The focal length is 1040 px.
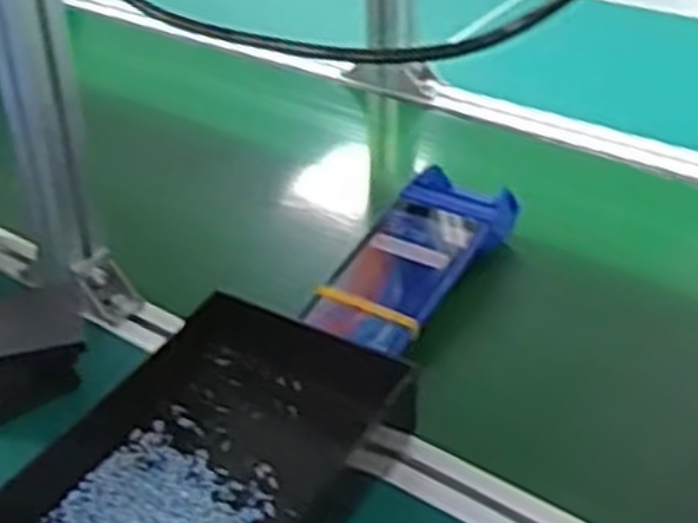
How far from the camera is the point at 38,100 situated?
2.331 ft

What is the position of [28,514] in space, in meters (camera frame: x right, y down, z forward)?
(-0.187, 0.148, 0.597)

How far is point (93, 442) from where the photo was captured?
641 mm

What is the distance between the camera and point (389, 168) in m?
1.112

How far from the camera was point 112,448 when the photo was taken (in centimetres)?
65.7

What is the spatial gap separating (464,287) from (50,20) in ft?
1.304

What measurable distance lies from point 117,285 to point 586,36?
2.224ft

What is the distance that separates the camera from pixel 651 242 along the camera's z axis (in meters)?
0.858

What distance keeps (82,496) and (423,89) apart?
0.601 meters

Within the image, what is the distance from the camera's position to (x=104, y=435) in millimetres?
649

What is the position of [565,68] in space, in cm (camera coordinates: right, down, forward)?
(24.6, -22.3, 123.5)

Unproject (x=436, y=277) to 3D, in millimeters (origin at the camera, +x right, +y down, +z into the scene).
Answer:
(62, 11, 771)

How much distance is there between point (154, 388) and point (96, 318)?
12.2 centimetres

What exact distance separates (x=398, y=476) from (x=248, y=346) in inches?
5.60

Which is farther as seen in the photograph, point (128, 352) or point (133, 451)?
point (128, 352)

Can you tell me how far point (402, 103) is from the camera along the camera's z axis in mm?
1075

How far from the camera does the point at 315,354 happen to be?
28.27 inches

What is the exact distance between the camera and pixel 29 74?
0.700 m

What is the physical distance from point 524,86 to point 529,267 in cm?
42.0

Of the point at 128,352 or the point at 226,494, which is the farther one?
the point at 128,352
